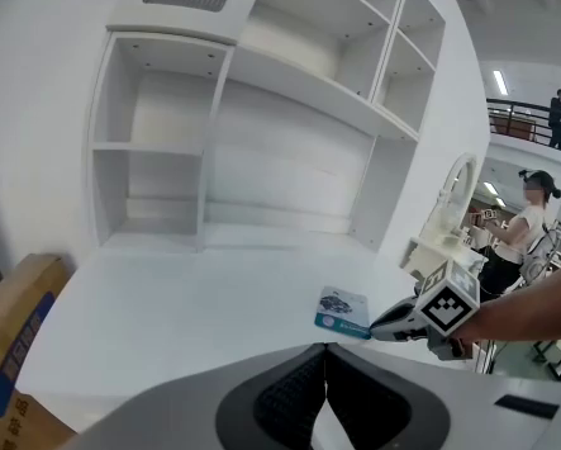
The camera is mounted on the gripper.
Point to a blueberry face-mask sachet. (x=341, y=309)
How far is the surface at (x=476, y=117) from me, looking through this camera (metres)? approx. 1.050 m
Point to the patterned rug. can't see any patterned rug
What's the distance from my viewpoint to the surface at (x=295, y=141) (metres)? approx. 0.731 m
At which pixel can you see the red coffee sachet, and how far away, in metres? red coffee sachet not visible
